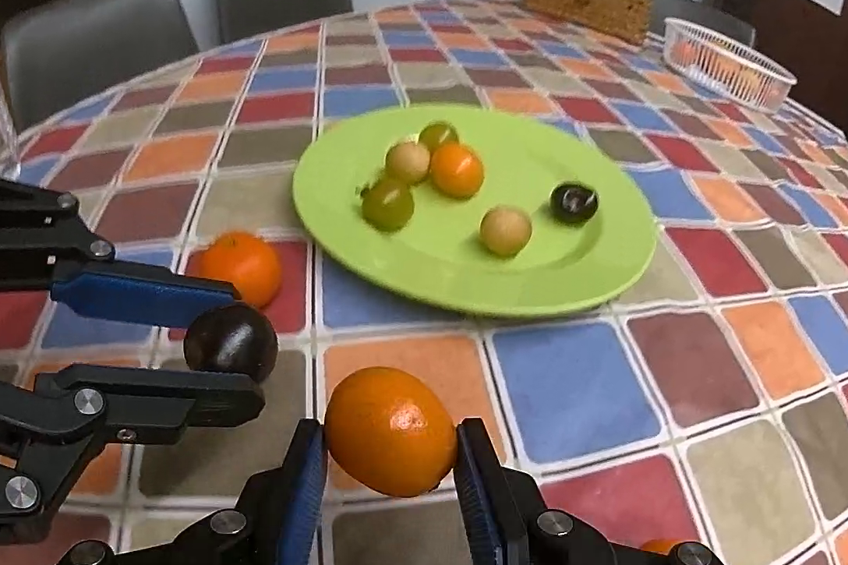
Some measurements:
Prompt: Starting at the dark purple fruit located at column 228, row 340 and applying the offset to the orange located at column 389, row 432 twice, on which side of the orange located at column 389, row 432 do you land, right or left?
Response: Right.

Prompt: Suppose wrapping paper unrolled sideways across the frame reached the dark purple fruit located at column 228, row 340 first and the green fruit located at column 389, row 199 second. Which edge, left or right, did it start at?
Response: Left.

Prompt: Would the wicker box located at column 614, row 9 be cut away before the middle if you cropped the photo bit by bit from its right side?
Response: Yes.

Prompt: Before grasping, the arm should get the wicker box located at column 614, row 9 into the image centre. Should the camera yaw right or left?
Response: Right.

